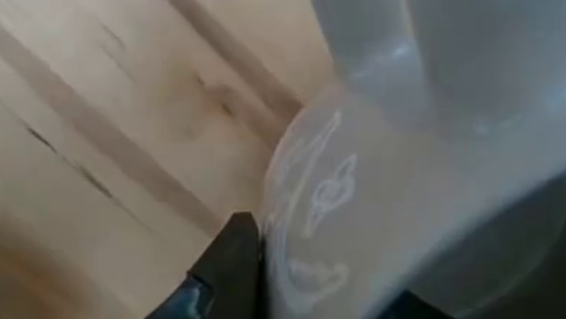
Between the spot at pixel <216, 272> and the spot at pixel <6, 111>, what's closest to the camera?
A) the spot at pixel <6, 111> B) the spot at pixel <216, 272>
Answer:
B) the spot at pixel <216, 272>
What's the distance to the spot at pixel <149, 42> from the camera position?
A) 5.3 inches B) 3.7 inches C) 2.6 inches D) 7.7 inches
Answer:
A) 5.3 inches
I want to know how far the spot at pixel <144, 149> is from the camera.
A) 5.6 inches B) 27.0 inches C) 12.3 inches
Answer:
A) 5.6 inches
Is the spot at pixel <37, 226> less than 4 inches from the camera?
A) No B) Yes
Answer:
A) No
